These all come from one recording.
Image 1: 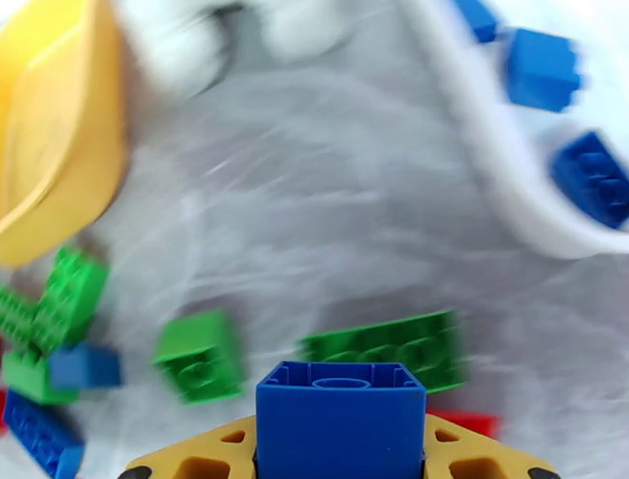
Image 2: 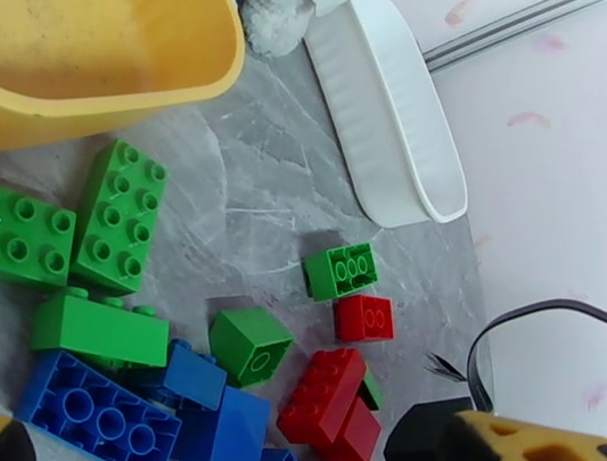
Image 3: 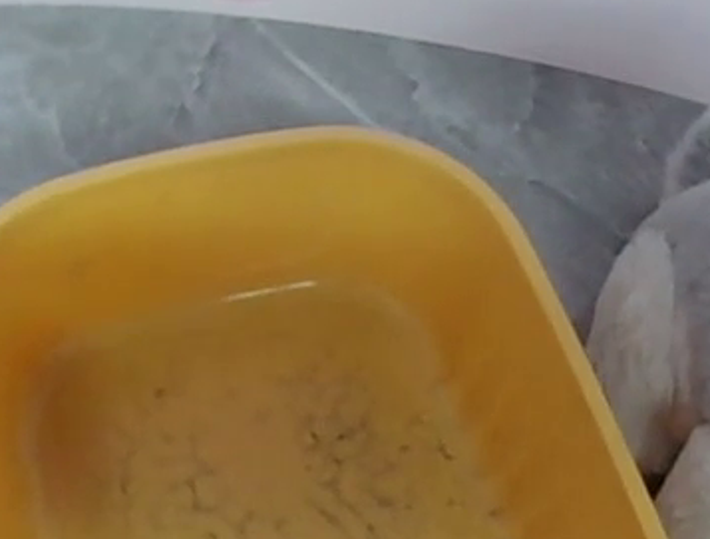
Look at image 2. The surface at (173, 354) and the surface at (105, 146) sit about 107 millimetres from each other.
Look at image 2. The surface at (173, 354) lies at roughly 184 millimetres from the camera.
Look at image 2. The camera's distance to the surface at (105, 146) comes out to 217 millimetres.
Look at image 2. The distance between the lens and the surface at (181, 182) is 253 millimetres.
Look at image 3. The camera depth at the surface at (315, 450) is 247 millimetres.
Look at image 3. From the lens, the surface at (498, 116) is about 342 millimetres away.
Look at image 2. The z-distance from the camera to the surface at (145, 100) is 159 millimetres.
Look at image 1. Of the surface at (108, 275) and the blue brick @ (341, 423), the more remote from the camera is the surface at (108, 275).
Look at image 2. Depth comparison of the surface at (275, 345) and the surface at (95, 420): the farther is the surface at (275, 345).
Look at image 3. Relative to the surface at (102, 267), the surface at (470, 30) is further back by 116 millimetres.
